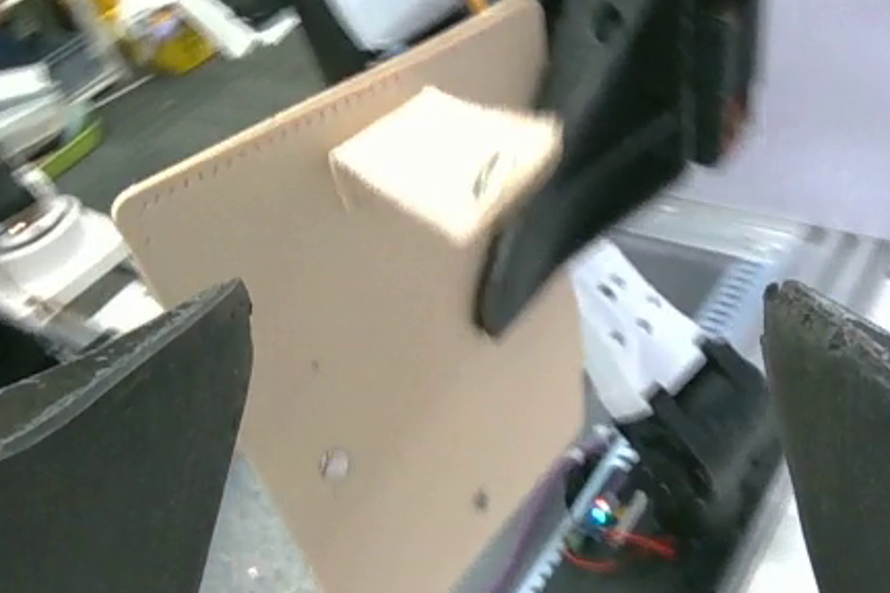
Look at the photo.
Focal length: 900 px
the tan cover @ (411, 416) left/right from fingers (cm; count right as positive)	-2.3
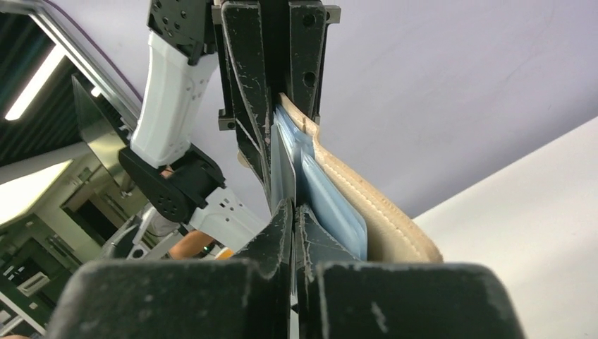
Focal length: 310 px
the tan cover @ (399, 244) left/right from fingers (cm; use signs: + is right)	3.4
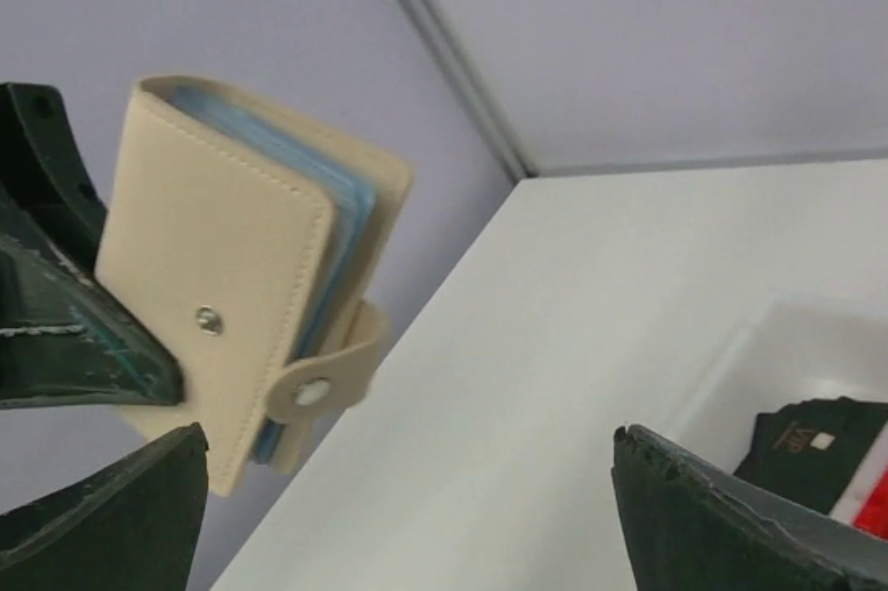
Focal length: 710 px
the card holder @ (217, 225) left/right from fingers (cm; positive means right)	-4.9
